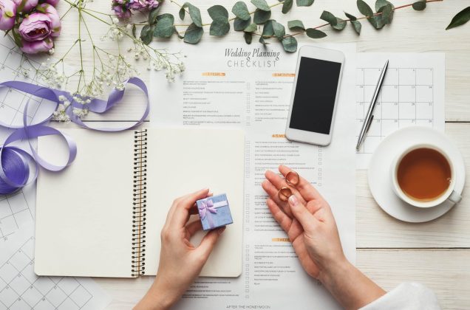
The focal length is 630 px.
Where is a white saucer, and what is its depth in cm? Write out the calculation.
Pixel: (386, 178)
Endpoints: (391, 215), (429, 128)
Size in the image = √((429 - 391)² + (215 - 128)²) = 95 px
Physical size ≈ 13.7 cm
Distance = focal length · physical size / size in the image = 630 · 13.7 / 95 = 90.9 cm
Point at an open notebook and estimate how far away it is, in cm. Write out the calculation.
Pixel: (134, 199)
Endpoints: (36, 227), (243, 167)
Size in the image = √((243 - 36)² + (227 - 167)²) = 216 px
Physical size ≈ 31.4 cm
Distance = focal length · physical size / size in the image = 630 · 31.4 / 216 = 91.6 cm
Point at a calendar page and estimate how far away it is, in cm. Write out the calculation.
Pixel: (398, 94)
Endpoints: (357, 167), (437, 53)
Size in the image = √((437 - 357)² + (167 - 53)²) = 139 px
Physical size ≈ 20.2 cm
Distance = focal length · physical size / size in the image = 630 · 20.2 / 139 = 91.6 cm
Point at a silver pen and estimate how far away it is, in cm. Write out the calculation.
Pixel: (372, 107)
Endpoints: (358, 150), (387, 60)
Size in the image = √((387 - 358)² + (150 - 60)²) = 95 px
Physical size ≈ 13.6 cm
Distance = focal length · physical size / size in the image = 630 · 13.6 / 95 = 90.2 cm
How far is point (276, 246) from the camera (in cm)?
91.1
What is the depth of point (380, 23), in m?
0.910
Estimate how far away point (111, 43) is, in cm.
92.7
